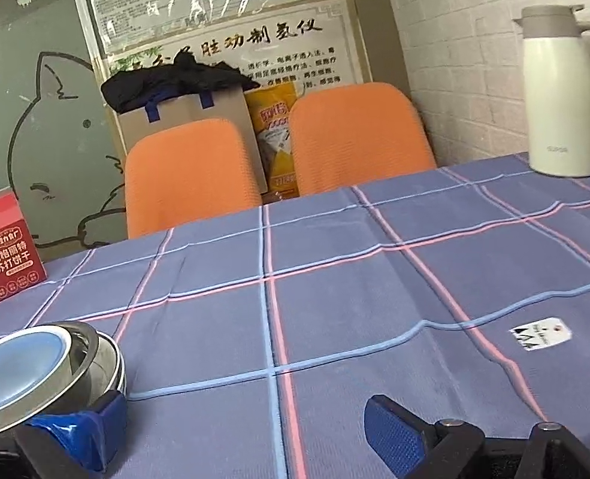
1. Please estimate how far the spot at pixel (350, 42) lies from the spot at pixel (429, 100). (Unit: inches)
14 in.
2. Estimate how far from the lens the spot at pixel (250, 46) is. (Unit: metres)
1.46 m.
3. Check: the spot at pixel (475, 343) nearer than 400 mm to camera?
Yes.
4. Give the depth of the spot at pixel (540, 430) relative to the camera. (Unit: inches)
3 in.
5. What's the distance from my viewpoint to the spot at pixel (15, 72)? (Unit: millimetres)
1412 mm.
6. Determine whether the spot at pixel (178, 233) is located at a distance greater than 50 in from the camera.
No.
